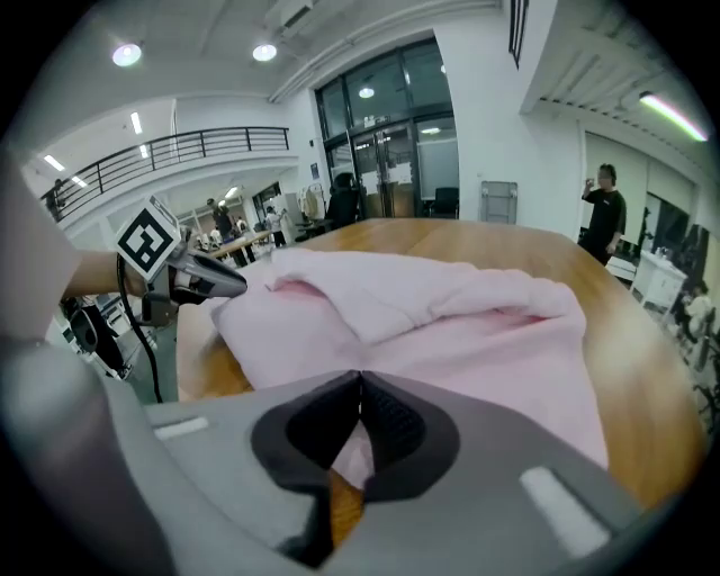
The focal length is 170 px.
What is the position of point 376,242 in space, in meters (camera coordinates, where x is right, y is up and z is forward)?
(0.046, 0.141, 0.507)

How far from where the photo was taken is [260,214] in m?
5.785

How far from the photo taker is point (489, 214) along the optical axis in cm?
252.3

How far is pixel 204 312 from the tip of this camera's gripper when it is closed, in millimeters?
345

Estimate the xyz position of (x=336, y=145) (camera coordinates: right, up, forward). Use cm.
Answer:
(-67.9, 398.4, 388.7)

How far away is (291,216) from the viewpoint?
5.215 m

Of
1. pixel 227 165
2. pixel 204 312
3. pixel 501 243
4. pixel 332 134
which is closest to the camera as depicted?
pixel 204 312

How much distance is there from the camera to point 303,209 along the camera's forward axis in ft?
16.256

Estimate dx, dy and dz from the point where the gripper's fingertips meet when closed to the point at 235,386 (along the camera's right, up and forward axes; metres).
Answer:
(-0.120, -0.046, 0.028)

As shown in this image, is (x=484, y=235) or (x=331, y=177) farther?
(x=331, y=177)

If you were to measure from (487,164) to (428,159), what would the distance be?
1297mm

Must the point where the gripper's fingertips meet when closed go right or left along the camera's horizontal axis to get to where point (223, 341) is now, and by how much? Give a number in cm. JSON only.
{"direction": "left", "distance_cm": 18.4}

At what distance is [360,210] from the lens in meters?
4.559

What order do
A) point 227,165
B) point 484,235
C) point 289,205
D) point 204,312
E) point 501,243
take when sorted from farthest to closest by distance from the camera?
point 289,205 → point 227,165 → point 484,235 → point 501,243 → point 204,312

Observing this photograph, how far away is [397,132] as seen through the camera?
9.766 ft

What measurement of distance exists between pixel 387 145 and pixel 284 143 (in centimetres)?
335.7

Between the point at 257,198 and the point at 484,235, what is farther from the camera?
the point at 257,198

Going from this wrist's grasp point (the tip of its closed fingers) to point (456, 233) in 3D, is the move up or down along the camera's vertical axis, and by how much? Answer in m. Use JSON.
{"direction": "up", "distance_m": 0.232}

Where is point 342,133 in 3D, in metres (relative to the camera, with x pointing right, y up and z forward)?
(-0.493, 4.089, 3.533)

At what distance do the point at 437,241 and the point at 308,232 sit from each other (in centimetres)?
144.9

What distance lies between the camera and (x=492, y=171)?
2208mm

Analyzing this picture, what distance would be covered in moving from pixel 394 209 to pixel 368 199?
31.11 inches

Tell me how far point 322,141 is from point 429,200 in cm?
348.9

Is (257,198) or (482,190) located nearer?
(482,190)

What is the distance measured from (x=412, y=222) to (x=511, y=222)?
3.025 m

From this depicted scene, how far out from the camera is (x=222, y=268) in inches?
9.16

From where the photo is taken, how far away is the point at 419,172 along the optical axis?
325.3 centimetres
